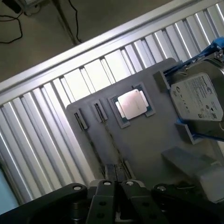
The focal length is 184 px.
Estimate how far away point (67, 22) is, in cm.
113.6
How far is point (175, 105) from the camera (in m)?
0.31
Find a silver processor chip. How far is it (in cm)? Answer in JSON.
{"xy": [133, 104], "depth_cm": 30.4}
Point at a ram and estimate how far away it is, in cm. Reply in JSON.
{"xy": [102, 133], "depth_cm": 31.9}
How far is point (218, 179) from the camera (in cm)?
18.1
